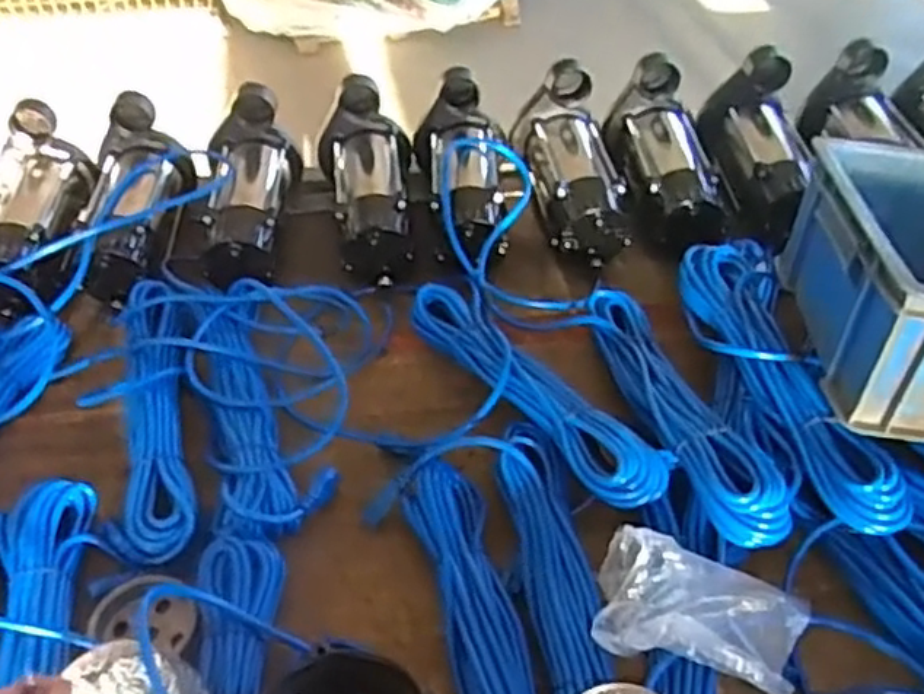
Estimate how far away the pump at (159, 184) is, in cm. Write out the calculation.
Edge pixels: (151, 101), (96, 299)
Physical span: about 25.0 cm
Span in the image = sqrt((151 - 96)^2 + (299 - 101)^2) = 205 px
Focal length: about 880 px
Distance from the camera = focal length * physical span / span in the image = 880 * 25.0 / 205 = 107.3 cm
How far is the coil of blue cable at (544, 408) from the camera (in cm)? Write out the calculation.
Edge pixels: (412, 304), (664, 496)
Physical span: about 31.4 cm
Span in the image = sqrt((664 - 412)^2 + (496 - 304)^2) = 317 px
Distance from the camera = focal length * physical span / span in the image = 880 * 31.4 / 317 = 87.2 cm
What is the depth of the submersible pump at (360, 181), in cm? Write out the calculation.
Edge pixels: (364, 75), (367, 284)
Physical span: about 25.7 cm
Span in the image = sqrt((367 - 364)^2 + (284 - 75)^2) = 209 px
Distance from the camera = focal length * physical span / span in the image = 880 * 25.7 / 209 = 108.2 cm
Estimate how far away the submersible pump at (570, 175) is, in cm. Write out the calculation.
Edge pixels: (550, 67), (610, 260)
Physical span: about 25.2 cm
Span in the image = sqrt((610 - 550)^2 + (260 - 67)^2) = 202 px
Distance from the camera = focal length * physical span / span in the image = 880 * 25.2 / 202 = 109.8 cm
